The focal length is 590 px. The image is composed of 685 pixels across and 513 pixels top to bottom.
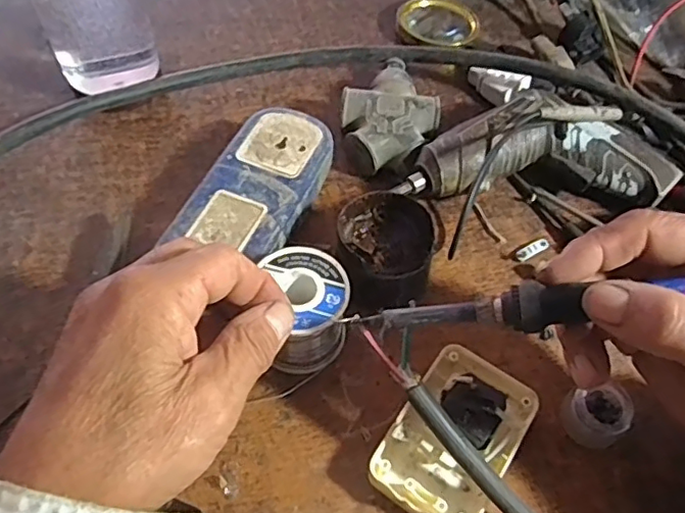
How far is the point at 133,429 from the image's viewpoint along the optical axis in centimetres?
20.0

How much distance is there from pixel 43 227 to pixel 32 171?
0.161 feet

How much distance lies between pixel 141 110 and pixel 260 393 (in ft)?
0.777

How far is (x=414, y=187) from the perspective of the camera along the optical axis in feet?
1.253

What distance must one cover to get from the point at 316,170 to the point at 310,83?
120 millimetres

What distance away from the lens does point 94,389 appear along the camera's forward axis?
20.2cm

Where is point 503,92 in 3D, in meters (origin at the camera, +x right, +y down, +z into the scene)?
(0.122, -0.123, 0.447)

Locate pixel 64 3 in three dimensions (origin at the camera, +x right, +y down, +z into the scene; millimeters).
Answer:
(-164, -150, 375)

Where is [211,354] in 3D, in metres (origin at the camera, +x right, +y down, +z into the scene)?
(-0.050, 0.038, 0.229)

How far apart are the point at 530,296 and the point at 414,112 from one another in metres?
0.208

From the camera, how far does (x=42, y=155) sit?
1.362 ft

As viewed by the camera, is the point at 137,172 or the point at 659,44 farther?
the point at 659,44

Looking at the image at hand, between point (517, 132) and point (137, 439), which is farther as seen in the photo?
point (517, 132)

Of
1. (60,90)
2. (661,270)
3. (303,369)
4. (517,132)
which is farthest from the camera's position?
(60,90)

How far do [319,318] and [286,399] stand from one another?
5.6 centimetres

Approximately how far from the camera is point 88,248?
0.372m

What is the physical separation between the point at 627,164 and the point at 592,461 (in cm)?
19.7

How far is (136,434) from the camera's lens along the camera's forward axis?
0.199 m

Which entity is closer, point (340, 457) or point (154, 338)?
point (154, 338)

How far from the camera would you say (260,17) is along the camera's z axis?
511 mm

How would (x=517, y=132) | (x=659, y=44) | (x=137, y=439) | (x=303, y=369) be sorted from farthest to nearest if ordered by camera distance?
(x=659, y=44) > (x=517, y=132) > (x=303, y=369) > (x=137, y=439)

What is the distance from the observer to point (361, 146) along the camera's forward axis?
1.294 ft

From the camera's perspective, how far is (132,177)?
0.407 meters
